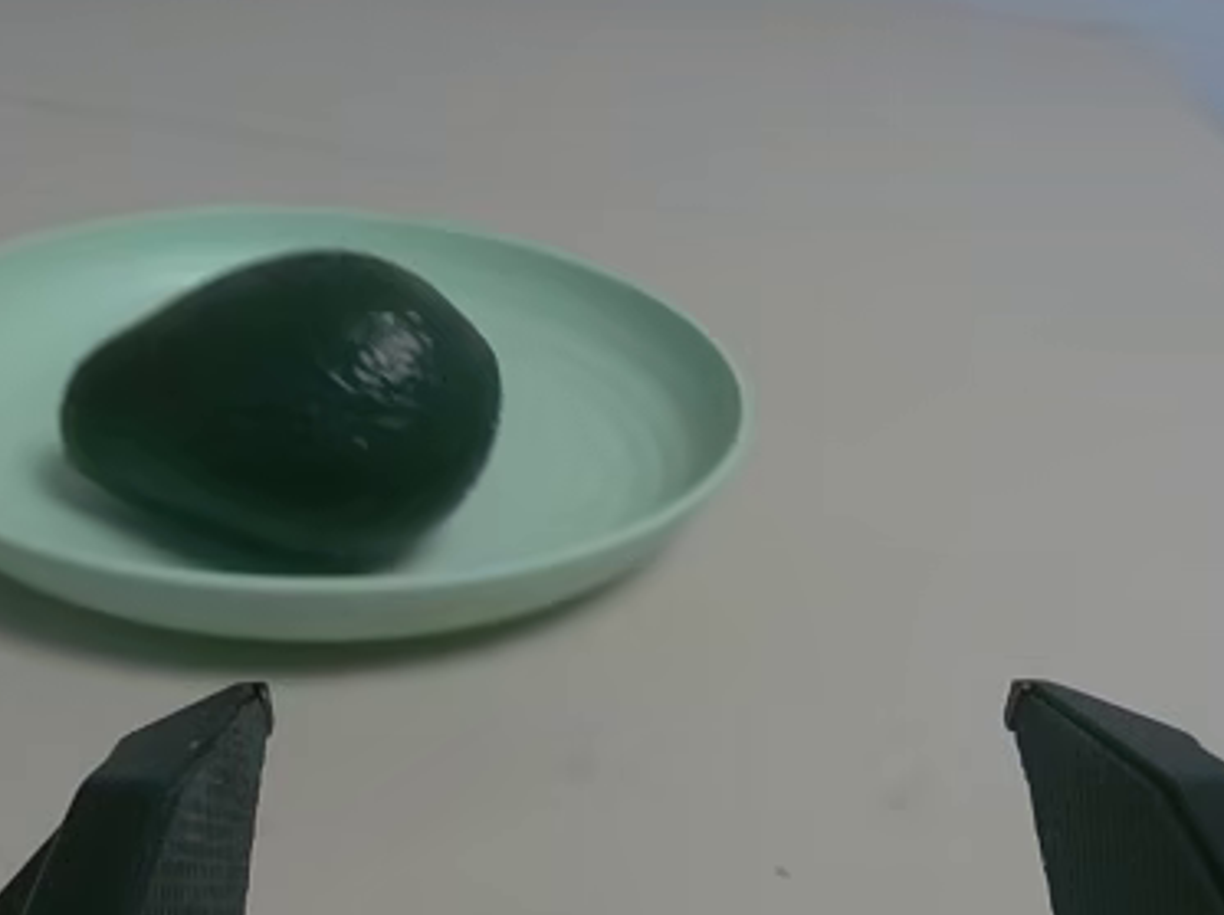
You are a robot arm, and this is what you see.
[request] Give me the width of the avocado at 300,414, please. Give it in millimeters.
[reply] Just about 75 mm.
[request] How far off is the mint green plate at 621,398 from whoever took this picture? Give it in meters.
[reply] Its depth is about 0.316 m.
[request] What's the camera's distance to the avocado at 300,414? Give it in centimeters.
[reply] Estimated at 22.3 cm.
